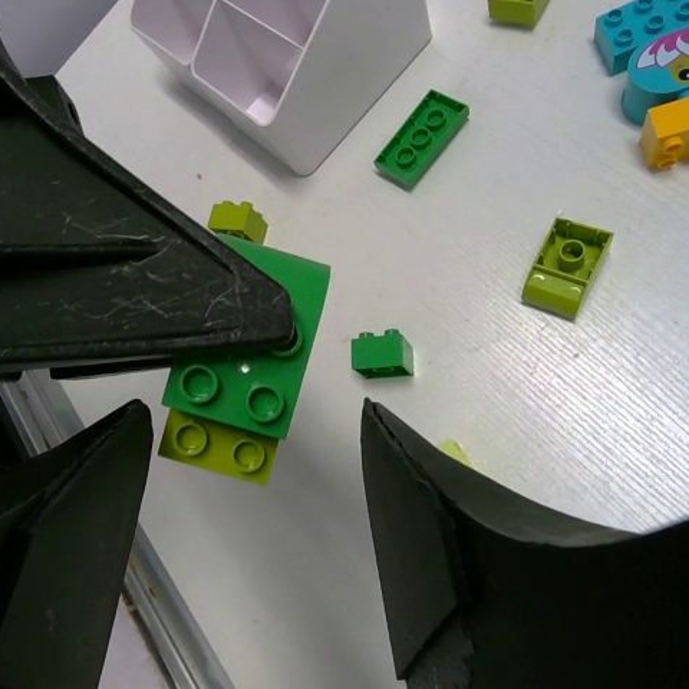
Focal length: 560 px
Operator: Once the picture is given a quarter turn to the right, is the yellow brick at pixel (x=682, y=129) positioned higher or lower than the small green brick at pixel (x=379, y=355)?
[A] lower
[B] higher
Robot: A
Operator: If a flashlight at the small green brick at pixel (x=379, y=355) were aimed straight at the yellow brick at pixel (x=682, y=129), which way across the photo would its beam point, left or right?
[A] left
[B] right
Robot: B
